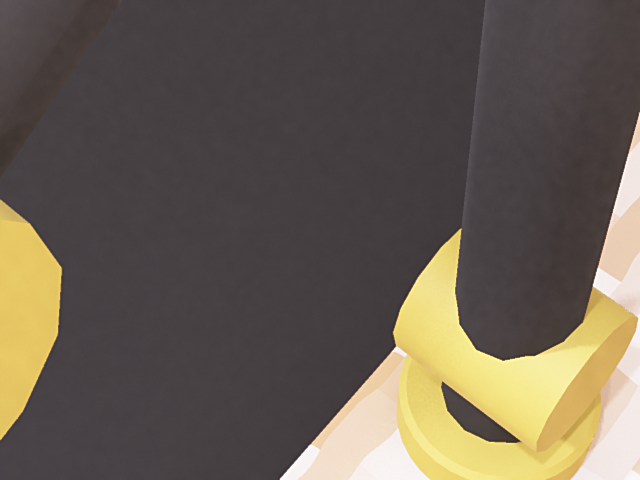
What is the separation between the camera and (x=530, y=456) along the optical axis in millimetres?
803

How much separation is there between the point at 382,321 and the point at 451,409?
0.999 metres

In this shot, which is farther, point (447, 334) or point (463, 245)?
point (447, 334)

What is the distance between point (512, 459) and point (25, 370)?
1.797 feet

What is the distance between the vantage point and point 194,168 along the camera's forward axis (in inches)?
76.57

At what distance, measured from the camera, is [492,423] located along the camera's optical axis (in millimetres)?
789

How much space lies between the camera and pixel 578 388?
0.740 metres

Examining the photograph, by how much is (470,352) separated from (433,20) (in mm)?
1421

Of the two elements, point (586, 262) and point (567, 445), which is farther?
point (567, 445)

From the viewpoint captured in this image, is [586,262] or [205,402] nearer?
[586,262]

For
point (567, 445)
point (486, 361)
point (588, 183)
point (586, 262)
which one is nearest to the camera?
point (588, 183)

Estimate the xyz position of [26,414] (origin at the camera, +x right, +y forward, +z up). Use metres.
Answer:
(-0.355, 1.730, -0.211)

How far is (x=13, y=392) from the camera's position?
0.291 m

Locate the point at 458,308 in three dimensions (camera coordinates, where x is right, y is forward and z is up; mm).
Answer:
(71, 736, -35)

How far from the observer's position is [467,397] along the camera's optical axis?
0.766 meters

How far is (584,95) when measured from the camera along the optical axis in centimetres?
54.0

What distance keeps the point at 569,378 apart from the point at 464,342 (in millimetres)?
58

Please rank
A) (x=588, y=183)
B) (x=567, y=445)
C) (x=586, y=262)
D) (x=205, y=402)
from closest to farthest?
(x=588, y=183), (x=586, y=262), (x=567, y=445), (x=205, y=402)

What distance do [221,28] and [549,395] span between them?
1.448 meters

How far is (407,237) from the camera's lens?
6.185 ft

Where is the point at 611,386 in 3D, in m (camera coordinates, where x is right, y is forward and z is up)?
(0.177, 0.869, -0.089)

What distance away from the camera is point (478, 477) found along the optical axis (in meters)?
0.798

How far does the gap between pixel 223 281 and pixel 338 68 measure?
39.4 cm
